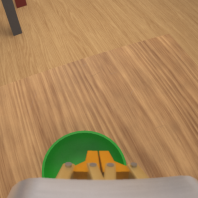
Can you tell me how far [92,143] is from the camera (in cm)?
26.4

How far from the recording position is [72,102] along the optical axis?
31.1 cm

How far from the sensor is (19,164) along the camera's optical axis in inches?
10.02

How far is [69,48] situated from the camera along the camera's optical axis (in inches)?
53.89

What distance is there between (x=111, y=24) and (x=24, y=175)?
1466 mm

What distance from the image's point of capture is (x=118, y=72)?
13.62 inches

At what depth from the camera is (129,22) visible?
1.56 metres

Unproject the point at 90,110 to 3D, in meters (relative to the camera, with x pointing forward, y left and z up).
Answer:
(0.305, 0.013, -0.017)

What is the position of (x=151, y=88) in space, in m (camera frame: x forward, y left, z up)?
(0.330, -0.088, 0.016)

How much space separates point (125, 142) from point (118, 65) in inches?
5.56

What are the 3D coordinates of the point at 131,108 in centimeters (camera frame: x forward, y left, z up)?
(30.9, -4.9, -1.5)

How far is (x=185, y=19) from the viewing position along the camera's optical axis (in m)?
1.64

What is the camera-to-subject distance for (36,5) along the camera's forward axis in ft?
5.49

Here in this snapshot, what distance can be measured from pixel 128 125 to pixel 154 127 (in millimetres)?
40

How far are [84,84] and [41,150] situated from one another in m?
0.13

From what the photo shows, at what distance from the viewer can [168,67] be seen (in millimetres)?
358
